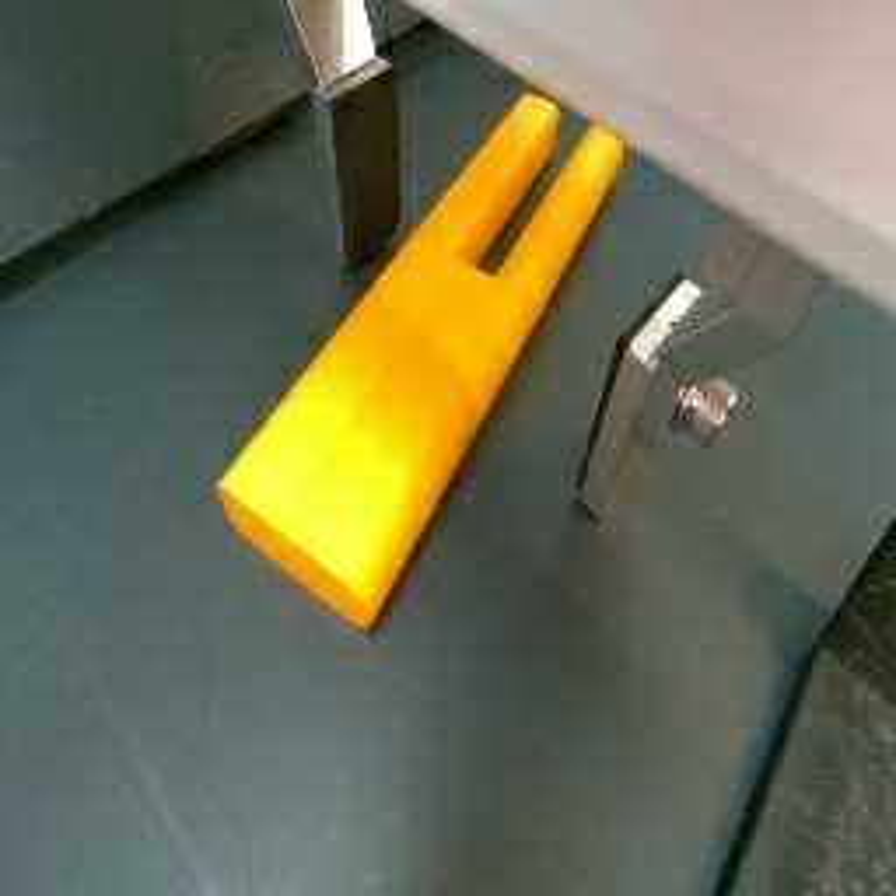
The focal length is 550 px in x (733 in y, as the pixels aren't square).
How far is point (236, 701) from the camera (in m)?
0.11
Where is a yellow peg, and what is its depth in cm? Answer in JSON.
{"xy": [341, 484], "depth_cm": 11.4}
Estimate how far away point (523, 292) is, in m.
0.15
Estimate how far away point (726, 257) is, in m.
0.09
